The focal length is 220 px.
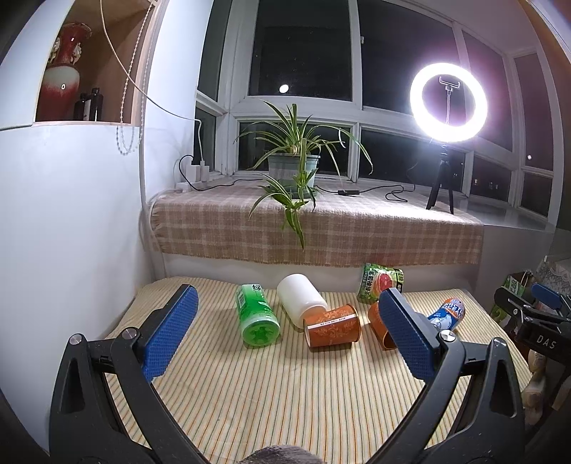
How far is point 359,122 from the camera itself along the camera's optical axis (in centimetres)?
106.9

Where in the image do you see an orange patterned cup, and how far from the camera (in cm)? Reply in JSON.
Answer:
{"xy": [332, 327], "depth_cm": 31.3}

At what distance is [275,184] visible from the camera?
407 millimetres

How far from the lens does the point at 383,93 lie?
1.023m

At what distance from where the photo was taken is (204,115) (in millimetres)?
889

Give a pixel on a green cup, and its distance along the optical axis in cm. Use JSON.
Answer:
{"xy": [257, 316], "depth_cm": 32.1}

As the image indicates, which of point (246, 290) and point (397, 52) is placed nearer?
point (246, 290)

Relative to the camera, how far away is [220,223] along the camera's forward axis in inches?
18.69

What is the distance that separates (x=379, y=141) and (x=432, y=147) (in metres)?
0.398

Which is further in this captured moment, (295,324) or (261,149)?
(261,149)

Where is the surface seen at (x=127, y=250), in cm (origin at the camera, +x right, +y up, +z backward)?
(-37.8, -5.7, -41.9)

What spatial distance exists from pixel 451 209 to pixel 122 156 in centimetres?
88.0

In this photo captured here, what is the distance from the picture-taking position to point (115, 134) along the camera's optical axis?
0.328 metres

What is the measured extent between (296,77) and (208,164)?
692mm

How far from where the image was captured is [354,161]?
1159mm

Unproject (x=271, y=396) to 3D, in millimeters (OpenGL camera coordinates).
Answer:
(-22, -234, -234)

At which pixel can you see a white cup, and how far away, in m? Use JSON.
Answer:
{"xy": [302, 298], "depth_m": 0.368}

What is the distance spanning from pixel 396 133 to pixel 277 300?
1156mm

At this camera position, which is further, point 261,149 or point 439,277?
point 261,149

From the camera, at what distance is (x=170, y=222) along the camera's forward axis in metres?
0.479

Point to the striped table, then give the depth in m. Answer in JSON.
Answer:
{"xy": [286, 400], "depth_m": 0.229}
